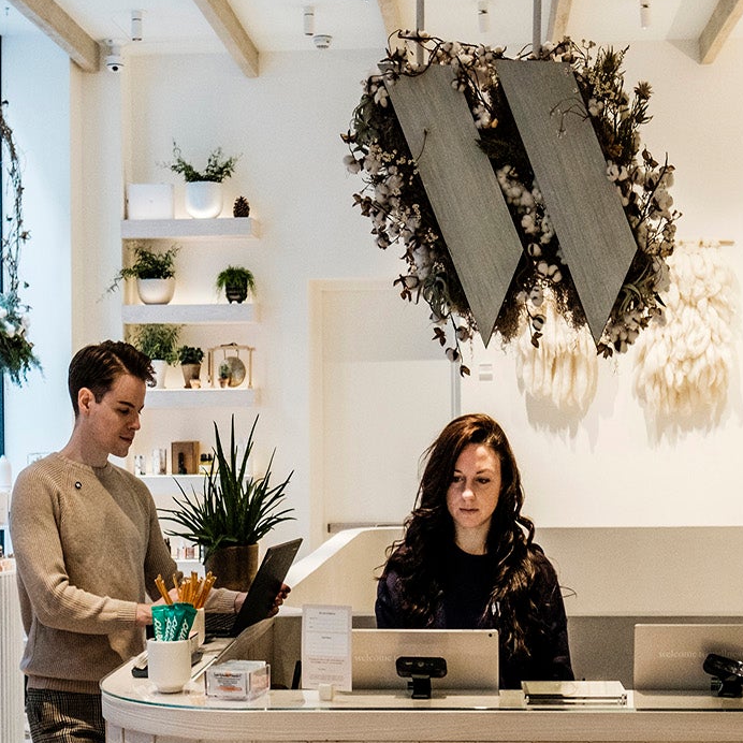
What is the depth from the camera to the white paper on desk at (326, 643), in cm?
292.2
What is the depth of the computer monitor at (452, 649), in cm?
291.6
